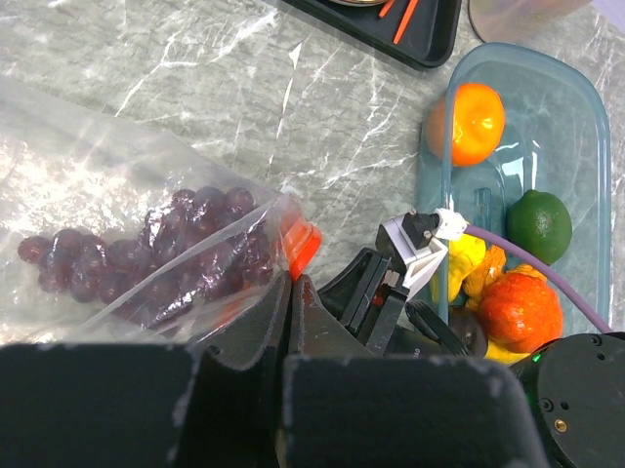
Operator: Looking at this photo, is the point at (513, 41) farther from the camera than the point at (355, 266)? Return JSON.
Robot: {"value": true}
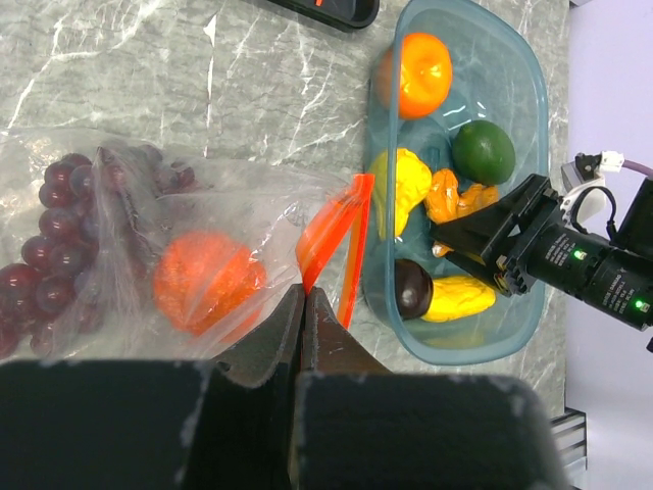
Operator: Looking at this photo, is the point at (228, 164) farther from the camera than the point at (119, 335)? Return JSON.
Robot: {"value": true}
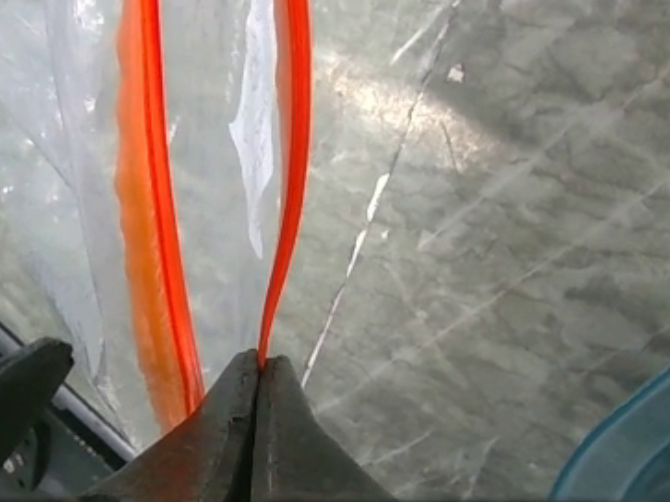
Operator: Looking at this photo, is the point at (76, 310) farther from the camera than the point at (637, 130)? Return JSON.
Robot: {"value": true}
